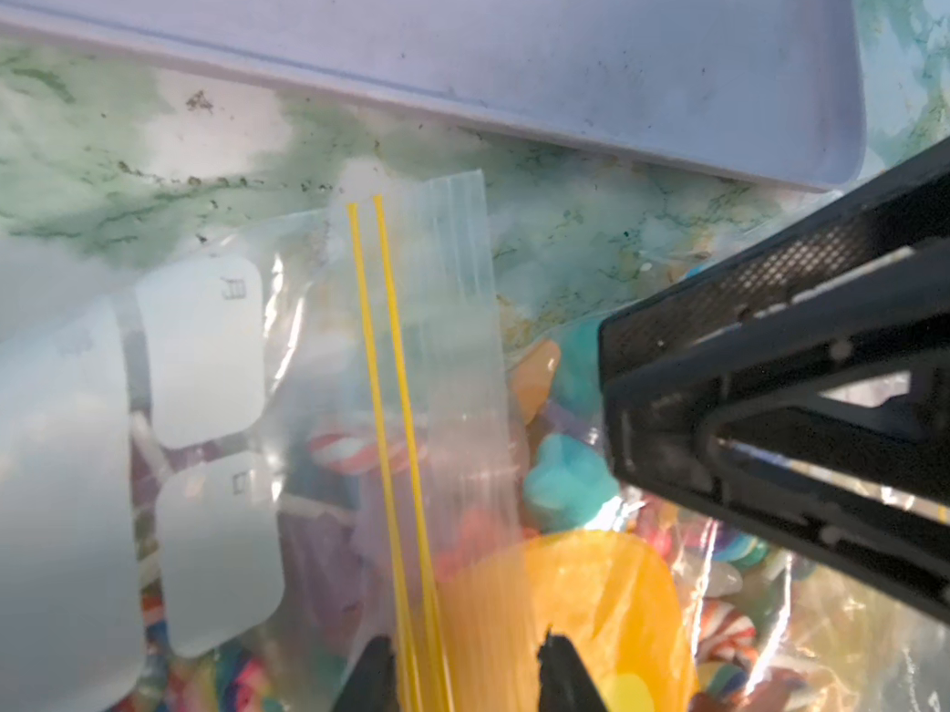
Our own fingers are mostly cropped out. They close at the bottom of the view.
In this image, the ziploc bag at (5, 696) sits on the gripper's left.
